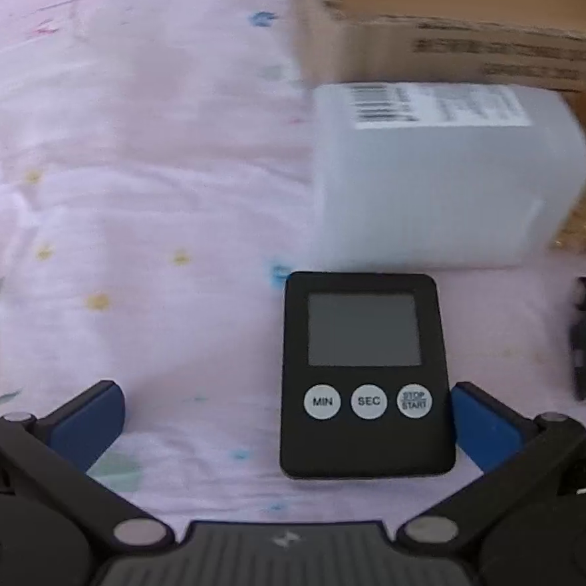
Question: If you swept your gaze across the photo from one side edge to the other, which edge, left or right, should you start from to reach the white plastic box near (x=445, y=175) as late as possible?
Answer: left

Question: Does the right half of the photo contain less or more of the white plastic box near (x=445, y=175) than the left half?
Answer: more

